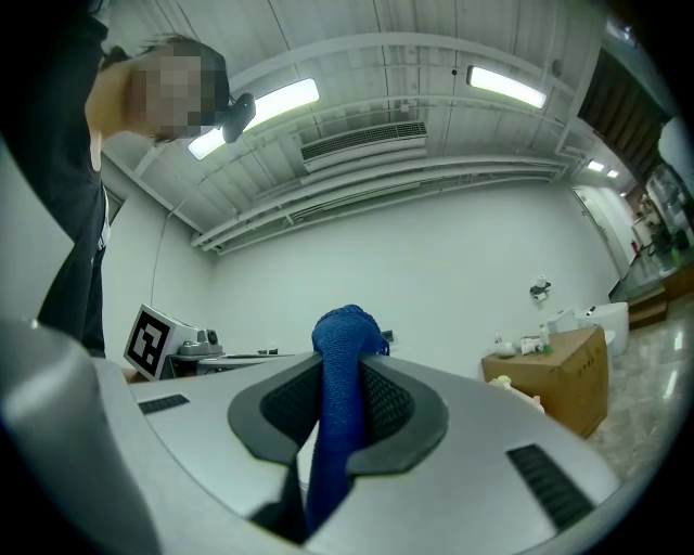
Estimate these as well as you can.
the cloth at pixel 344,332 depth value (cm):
10
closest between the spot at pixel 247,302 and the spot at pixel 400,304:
spot at pixel 400,304
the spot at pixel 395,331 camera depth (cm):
137
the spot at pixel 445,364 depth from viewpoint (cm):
116
